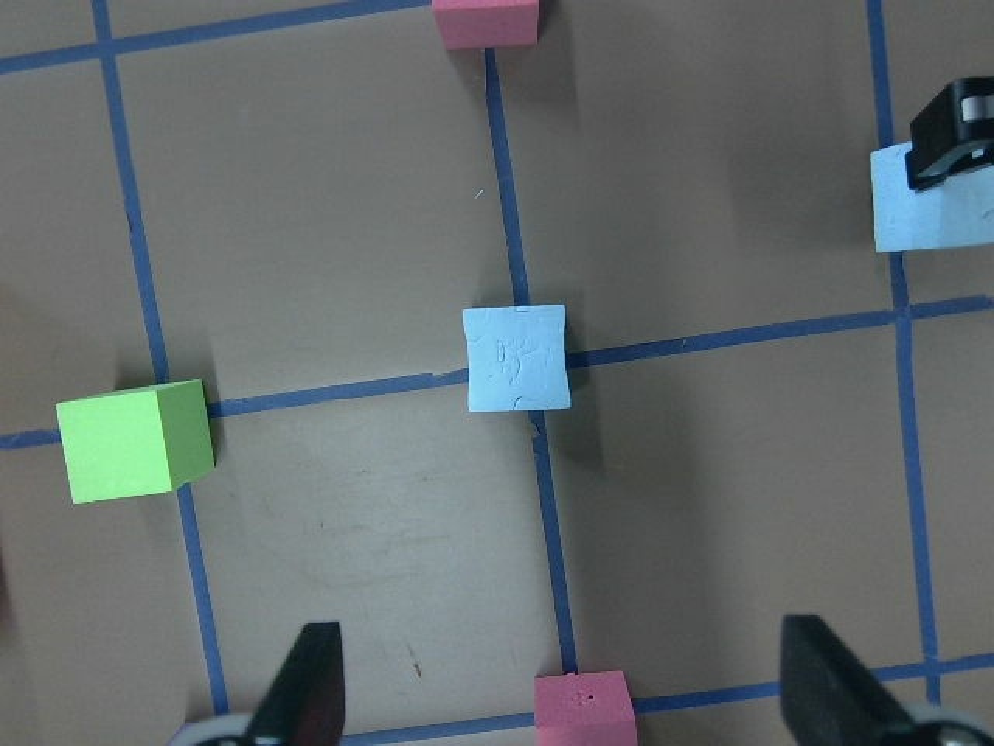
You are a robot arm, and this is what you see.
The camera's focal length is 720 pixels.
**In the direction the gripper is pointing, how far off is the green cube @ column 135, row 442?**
267 mm

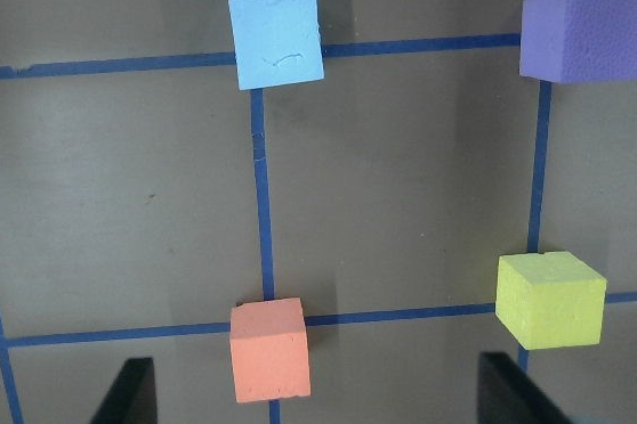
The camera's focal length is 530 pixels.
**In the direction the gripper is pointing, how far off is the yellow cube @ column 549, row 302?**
252 mm

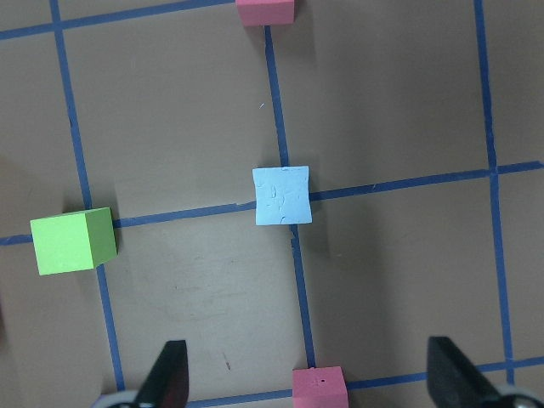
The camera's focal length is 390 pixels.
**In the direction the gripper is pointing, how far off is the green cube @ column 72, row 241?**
268 mm

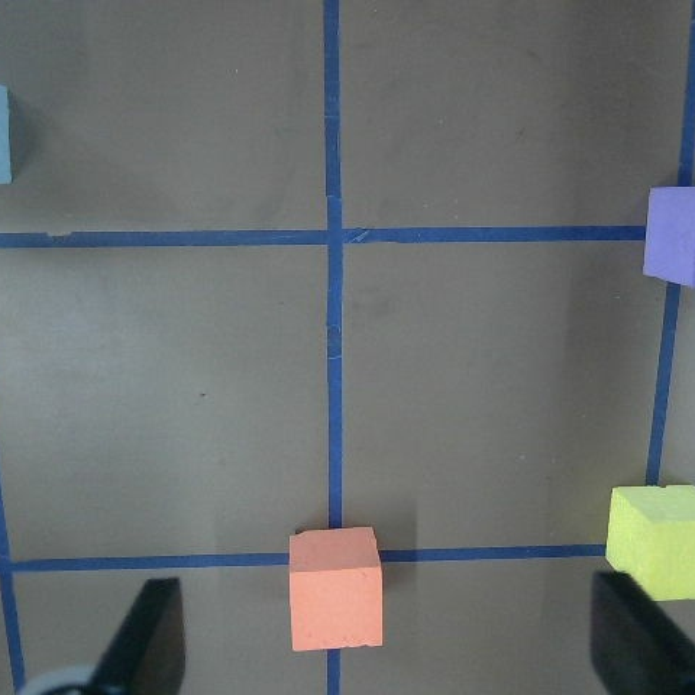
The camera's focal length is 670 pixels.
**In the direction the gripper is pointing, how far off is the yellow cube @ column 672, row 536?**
276 mm

